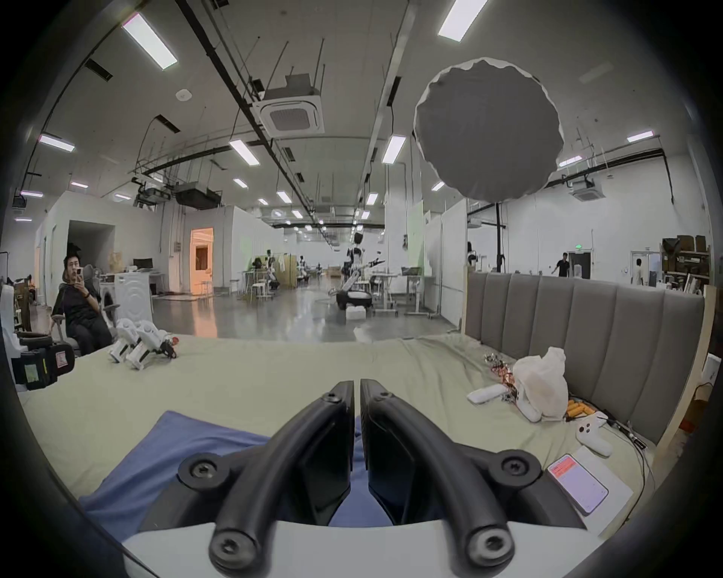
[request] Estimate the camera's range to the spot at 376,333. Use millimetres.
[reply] 2838 millimetres
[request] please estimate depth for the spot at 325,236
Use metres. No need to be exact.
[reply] 7.05 metres
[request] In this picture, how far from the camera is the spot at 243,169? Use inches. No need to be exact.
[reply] 224 inches
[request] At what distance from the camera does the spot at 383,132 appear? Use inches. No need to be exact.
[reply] 193 inches
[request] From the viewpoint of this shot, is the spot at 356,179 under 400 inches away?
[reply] yes
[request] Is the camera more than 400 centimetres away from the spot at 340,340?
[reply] no
